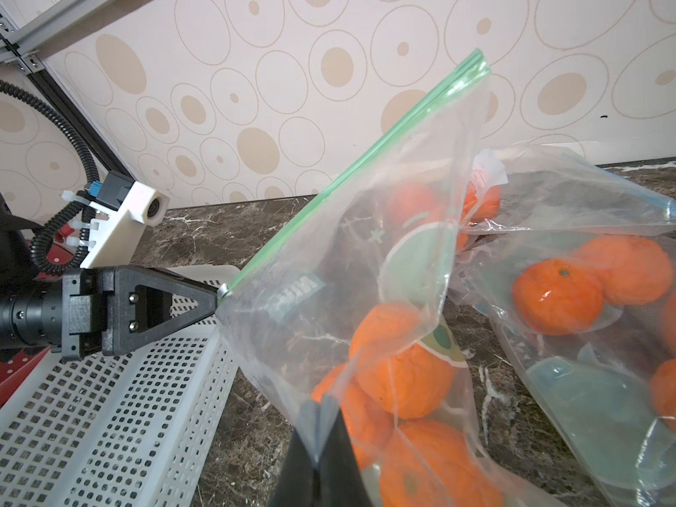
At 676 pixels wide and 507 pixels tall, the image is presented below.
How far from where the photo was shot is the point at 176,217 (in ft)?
2.446

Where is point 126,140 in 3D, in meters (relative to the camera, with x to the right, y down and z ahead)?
(-0.548, -0.272, 0.694)

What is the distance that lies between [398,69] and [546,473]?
0.516m

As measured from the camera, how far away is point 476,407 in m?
0.293

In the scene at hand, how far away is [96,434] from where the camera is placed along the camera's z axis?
1.204 ft

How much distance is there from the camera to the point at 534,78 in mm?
447

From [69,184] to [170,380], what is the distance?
599 mm

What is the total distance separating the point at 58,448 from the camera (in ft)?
1.108

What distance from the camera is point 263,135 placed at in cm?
61.2

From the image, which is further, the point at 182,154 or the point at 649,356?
the point at 182,154

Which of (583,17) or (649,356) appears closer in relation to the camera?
(649,356)

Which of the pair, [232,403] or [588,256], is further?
[232,403]

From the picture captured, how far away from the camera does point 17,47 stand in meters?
0.541

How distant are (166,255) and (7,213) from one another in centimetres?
44.8

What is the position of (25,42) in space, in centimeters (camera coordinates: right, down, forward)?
(-63.5, -40.0, 53.2)

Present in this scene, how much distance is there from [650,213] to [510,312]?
14.6 cm

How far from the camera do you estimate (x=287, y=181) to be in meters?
0.676

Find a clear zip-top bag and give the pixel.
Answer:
(355,263)
